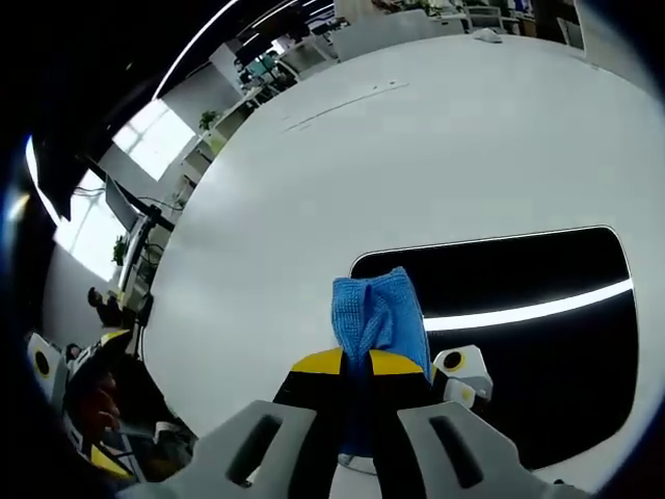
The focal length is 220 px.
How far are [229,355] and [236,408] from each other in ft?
0.188

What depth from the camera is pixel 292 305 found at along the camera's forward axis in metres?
0.179

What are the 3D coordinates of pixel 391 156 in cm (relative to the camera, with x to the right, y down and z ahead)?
(4.8, -10.2, 21.1)

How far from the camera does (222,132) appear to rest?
291.0 centimetres

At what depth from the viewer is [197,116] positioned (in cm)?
342.1

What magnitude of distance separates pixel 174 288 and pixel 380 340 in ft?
1.406

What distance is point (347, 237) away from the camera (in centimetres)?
18.5

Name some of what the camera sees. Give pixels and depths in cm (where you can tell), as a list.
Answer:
- blue cloth (376, 311): 11.6 cm
- mirror (521, 281)

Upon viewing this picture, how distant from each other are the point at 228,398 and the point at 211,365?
0.050 m

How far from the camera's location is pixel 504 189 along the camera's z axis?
137 mm

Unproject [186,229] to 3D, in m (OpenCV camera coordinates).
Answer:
(-0.412, -0.062, 0.457)

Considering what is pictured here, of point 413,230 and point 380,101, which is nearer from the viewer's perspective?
point 413,230

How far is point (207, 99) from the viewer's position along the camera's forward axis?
11.067 ft

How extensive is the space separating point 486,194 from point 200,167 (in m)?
5.182

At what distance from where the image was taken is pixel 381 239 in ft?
0.554

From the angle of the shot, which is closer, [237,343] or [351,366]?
[351,366]

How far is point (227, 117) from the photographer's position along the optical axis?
9.554ft
